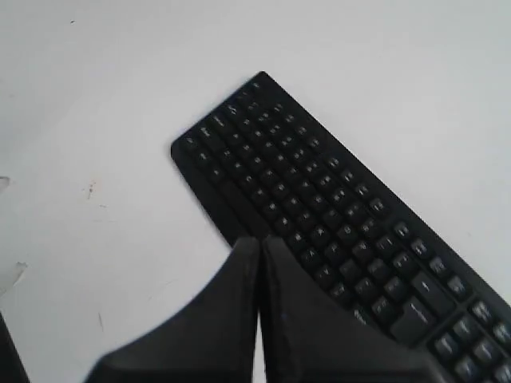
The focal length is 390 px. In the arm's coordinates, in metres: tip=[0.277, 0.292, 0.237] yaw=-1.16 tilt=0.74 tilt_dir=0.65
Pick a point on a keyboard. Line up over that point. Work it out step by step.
Keyboard: pixel (268, 173)
Going straight down, the gripper lands at: (307, 311)
Error right in the picture ≈ -0.033 m
Error up in the picture ≈ 0.128 m
Picture right, in the arm's axes = (cos(yaw), sin(yaw)) = (cos(-1.16), sin(-1.16)) = (0.399, -0.917)
Picture up, in the arm's axes = (-sin(yaw), cos(yaw)) = (0.917, 0.399)
Move = error right × picture right + error up × picture up = -0.033 × (0.399, -0.917) + 0.128 × (0.917, 0.399) = (0.104, 0.081) m
Target = tip + move = (0.277, 0.292) + (0.104, 0.081) = (0.381, 0.373) m
Distance to move = √(0.104² + 0.081²) = 0.132 m
Lined up to begin with (within 0.02 m)? 0.132 ≥ 0.02, so no
